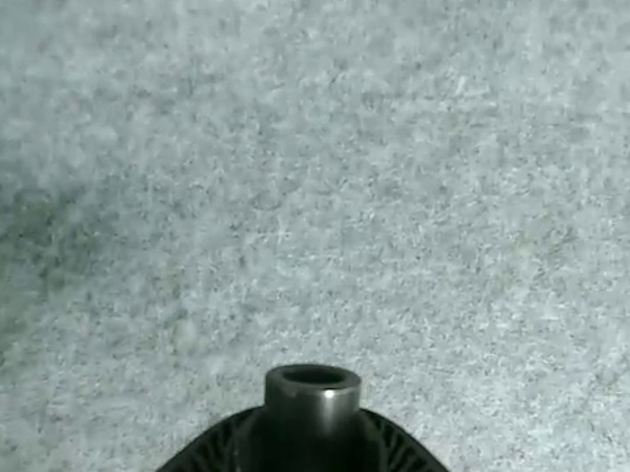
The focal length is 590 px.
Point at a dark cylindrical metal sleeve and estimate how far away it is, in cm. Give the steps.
Location: (307, 471)
Edges: (261, 463), (351, 466)
Size in pixels = √((351 - 261)² + (466 - 463)²) = 90 px
Actual size ≈ 1.8 cm
Depth = focal length · actual size / size in pixels = 590 · 1.8 / 90 = 11.8 cm
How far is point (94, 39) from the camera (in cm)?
20.7
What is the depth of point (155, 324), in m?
0.22
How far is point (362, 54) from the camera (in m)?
0.23
